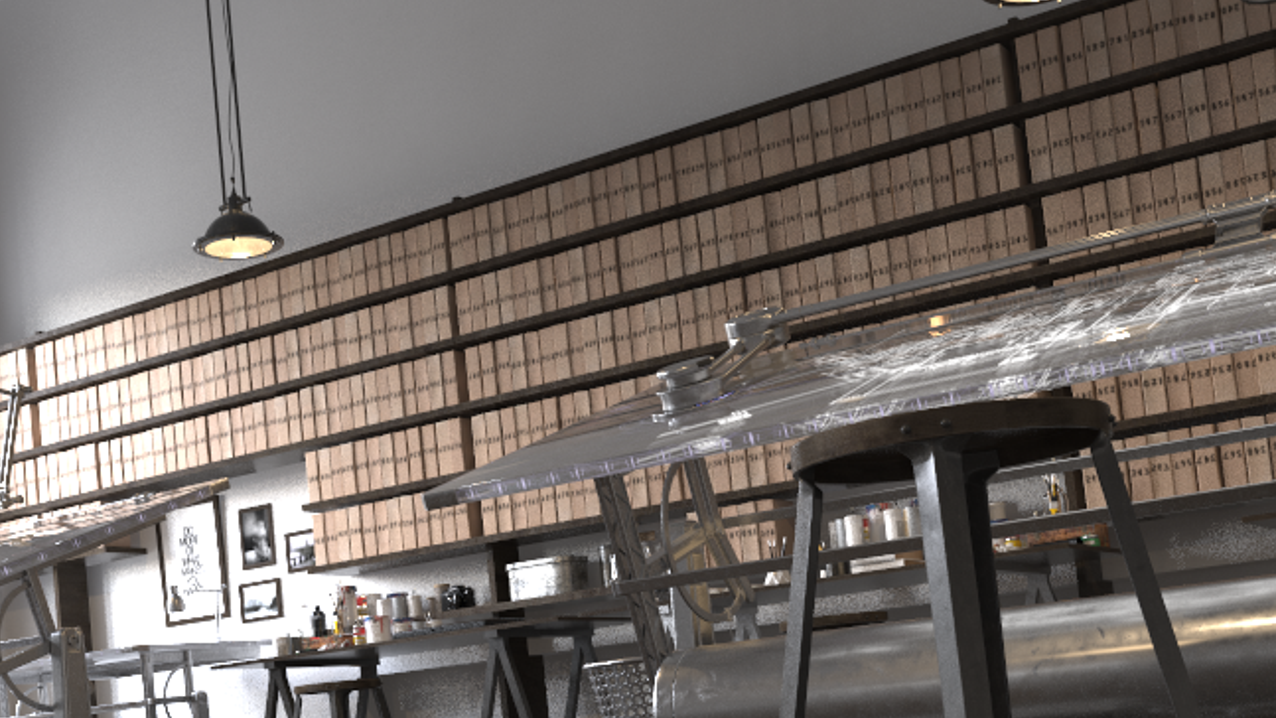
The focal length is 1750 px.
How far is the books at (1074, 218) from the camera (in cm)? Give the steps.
Opposite edges: (1071, 189), (1077, 239)
Actual size: about 16.5 cm
Apparent size = sqrt((1077 - 1071)^2 + (239 - 189)^2) = 50 px
Depth = focal length * actual size / apparent size = 1750 * 16.5 / 50 = 577.5 cm
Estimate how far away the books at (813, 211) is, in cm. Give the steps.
Opposite edges: (808, 181), (814, 241)
Actual size: about 21.7 cm
Apparent size = sqrt((814 - 808)^2 + (241 - 181)^2) = 60 px
Depth = focal length * actual size / apparent size = 1750 * 21.7 / 60 = 632.9 cm
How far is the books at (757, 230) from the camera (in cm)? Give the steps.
Opposite edges: (753, 196), (759, 256)
Actual size: about 22.0 cm
Apparent size = sqrt((759 - 753)^2 + (256 - 196)^2) = 60 px
Depth = focal length * actual size / apparent size = 1750 * 22.0 / 60 = 641.7 cm
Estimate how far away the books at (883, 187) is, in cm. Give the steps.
Opposite edges: (878, 160), (885, 222)
Actual size: about 21.7 cm
Apparent size = sqrt((885 - 878)^2 + (222 - 160)^2) = 62 px
Depth = focal length * actual size / apparent size = 1750 * 21.7 / 62 = 612.5 cm
